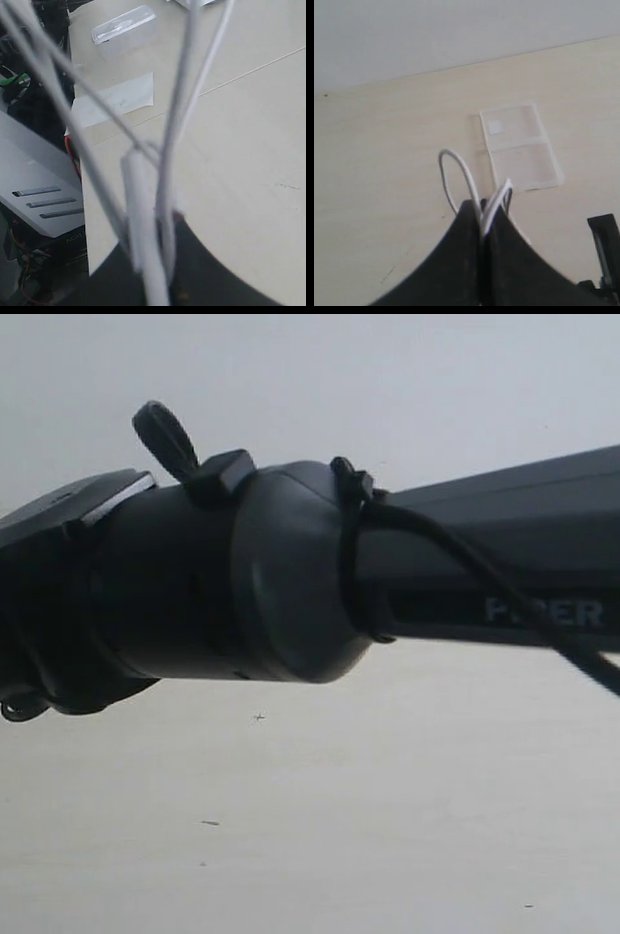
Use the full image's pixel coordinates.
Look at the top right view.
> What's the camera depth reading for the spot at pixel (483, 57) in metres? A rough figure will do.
0.71 m.
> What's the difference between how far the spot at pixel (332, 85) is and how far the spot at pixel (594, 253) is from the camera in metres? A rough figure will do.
0.27 m.
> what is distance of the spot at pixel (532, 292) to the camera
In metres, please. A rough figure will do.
0.06 m.
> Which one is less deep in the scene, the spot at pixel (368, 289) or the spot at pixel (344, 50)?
The spot at pixel (368, 289).
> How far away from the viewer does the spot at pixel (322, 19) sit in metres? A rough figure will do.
0.59 m.
